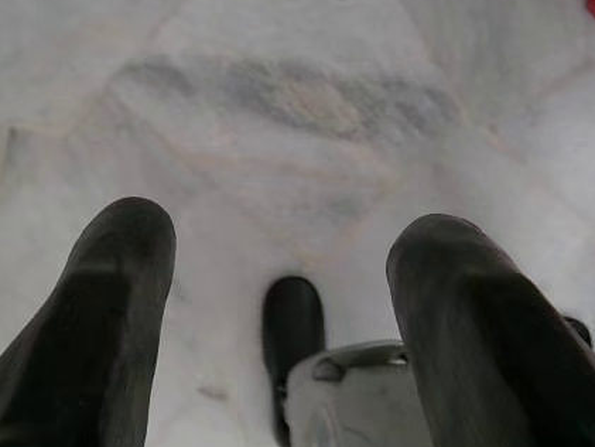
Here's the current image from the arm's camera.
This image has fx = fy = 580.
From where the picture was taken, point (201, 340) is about 65 centimetres away.
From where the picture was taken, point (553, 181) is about 67 centimetres away.
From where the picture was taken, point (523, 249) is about 67 centimetres away.
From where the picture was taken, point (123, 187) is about 64 centimetres away.
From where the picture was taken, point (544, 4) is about 67 centimetres away.
